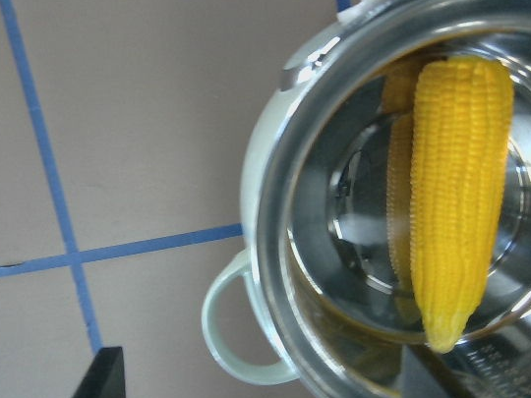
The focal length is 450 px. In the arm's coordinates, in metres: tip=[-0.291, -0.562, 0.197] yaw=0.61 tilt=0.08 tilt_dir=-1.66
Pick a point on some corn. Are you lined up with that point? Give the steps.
Corn: at (464, 92)
Spot straight below the gripper: (255, 284)
Error right in the picture ≈ 0.109 m
Error up in the picture ≈ 0.096 m
Picture right, in the arm's axes = (cos(yaw), sin(yaw)) = (cos(0.61), sin(0.61)) = (0.820, 0.573)
Picture up, in the arm's axes = (-sin(yaw), cos(yaw)) = (-0.573, 0.820)
Move = error right × picture right + error up × picture up = 0.109 × (0.820, 0.573) + 0.096 × (-0.573, 0.820) = (0.034, 0.141) m
Goal = tip + move = (-0.291, -0.562) + (0.034, 0.141) = (-0.257, -0.421) m
Distance to move = √(0.034² + 0.141²) = 0.145 m
Lined up (within 0.02 m)? 0.145 ≥ 0.02, so no
